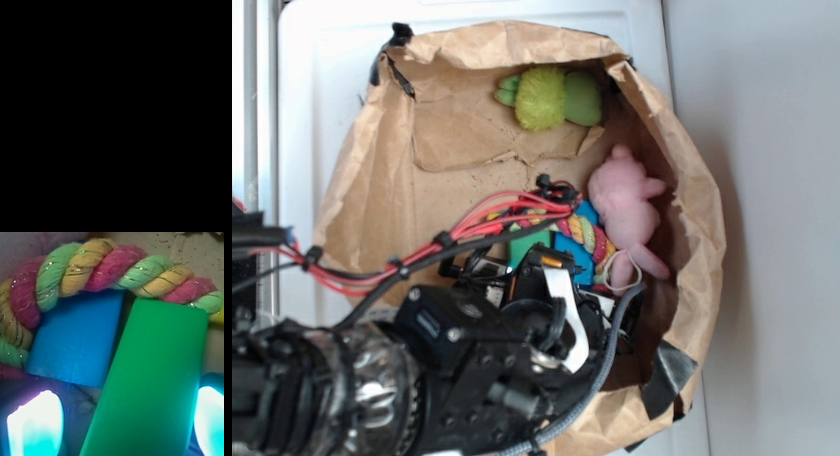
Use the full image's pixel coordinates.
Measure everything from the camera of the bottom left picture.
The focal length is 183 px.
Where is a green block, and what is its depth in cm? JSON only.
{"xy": [154, 379], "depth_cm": 6.8}
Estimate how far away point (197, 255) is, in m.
0.11
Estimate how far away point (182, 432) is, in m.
0.06
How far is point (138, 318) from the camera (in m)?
0.08
